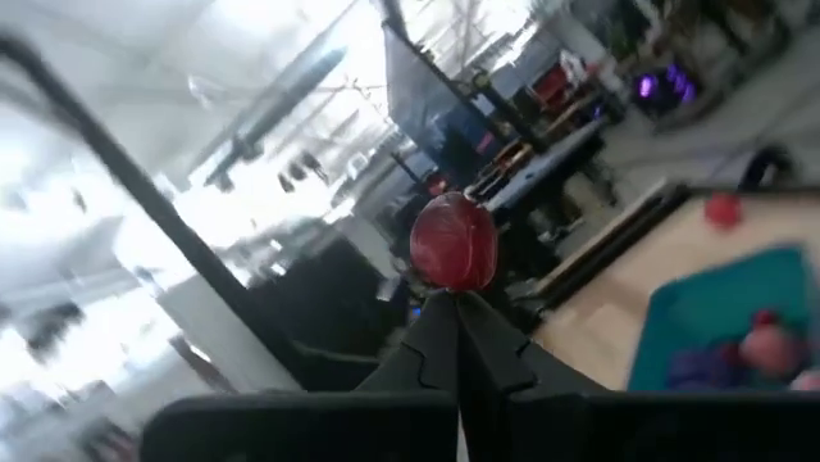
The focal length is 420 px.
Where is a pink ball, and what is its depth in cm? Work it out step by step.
Position in the image: (770, 348)
Edge pixels: (760, 370), (785, 331)
Size in the image = √((785 − 760)² + (370 − 331)²) = 46 px
True size ≈ 3.5 cm
Distance = focal length × true size / size in the image = 420 × 3.5 / 46 = 32.0 cm
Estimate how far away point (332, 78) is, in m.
3.96
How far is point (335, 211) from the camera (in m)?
4.22
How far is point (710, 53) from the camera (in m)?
3.98
